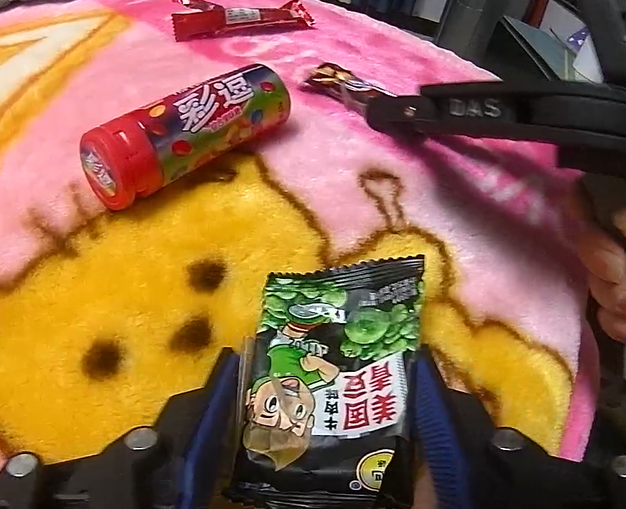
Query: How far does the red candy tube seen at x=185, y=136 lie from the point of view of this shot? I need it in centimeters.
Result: 15.2 centimetres.
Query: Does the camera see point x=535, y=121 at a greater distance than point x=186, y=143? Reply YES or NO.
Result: NO.
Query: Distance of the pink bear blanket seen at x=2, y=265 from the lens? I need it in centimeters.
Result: 12.3 centimetres.
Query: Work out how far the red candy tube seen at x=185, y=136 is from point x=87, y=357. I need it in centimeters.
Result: 8.9 centimetres.
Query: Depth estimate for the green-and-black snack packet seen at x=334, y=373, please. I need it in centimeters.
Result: 10.7 centimetres.
